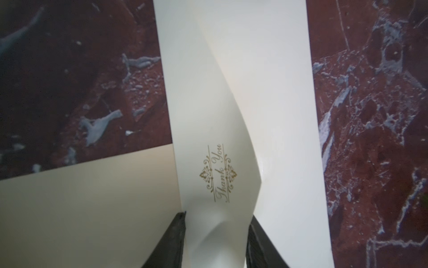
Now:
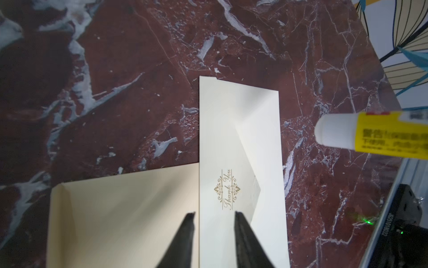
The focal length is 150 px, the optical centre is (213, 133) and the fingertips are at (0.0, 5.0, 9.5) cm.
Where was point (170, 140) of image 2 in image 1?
[110, 116]
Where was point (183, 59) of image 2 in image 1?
out of view
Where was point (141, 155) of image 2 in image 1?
[66, 143]
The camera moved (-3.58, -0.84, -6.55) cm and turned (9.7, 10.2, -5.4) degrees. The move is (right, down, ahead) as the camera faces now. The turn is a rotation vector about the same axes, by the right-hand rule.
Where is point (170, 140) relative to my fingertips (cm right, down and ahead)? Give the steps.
In image 1: (110, 116)
Lens distortion: small
Without the rotation = (110, 116) rotated by (-9.7, -10.2, 5.4) degrees = (68, 128)
Parallax in x = 68 - 170 = -102 px
Pixels from centre = 68 - 213 = -145 px
Depth = (focal length × move right - pixels from centre × move ahead) / parallax = (150 × (-3.58) - (-145) × (-6.55)) / (-102) = (-537 - 949.75) / (-102) = -1486.75 / (-102) = 14.6 cm
Right of the camera = (x - centre x) × depth / focal length = (170 - 213) × 14.6 / 150 = -4.2 cm
Down from the camera = (y - centre y) × depth / focal length = (140 - 133) × 14.6 / 150 = 0.7 cm
Offset = (right, down, depth) - fingertips = (-4.2, 0.7, 14.6) - (0.0, 5.0, 9.5) = (-4.2, -4.3, 5.1) cm
Between the fingers? no
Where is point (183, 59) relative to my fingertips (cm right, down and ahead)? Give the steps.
In image 1: out of view, so can't triangulate
Estimated depth ≈ 16.0 cm
Right of the camera ≈ -3.2 cm
Down from the camera ≈ -7.4 cm
Offset = (right, down, depth) - fingertips = (-3.2, -7.4, 16.0) - (0.0, 5.0, 9.5) = (-3.2, -12.4, 6.5) cm
Between the fingers? no
